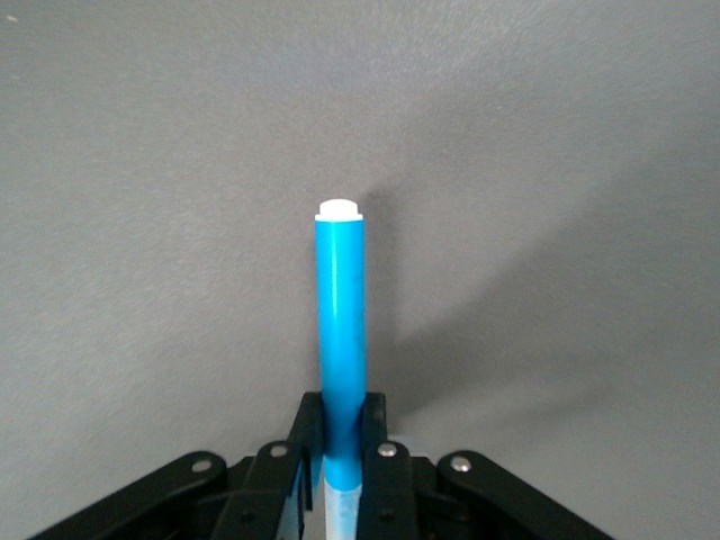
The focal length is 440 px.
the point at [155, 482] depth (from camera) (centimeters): 10.5
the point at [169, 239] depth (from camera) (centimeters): 16.5
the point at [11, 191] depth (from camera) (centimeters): 16.3
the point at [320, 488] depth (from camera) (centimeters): 18.1
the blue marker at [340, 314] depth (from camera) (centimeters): 13.2
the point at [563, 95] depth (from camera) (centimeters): 15.6
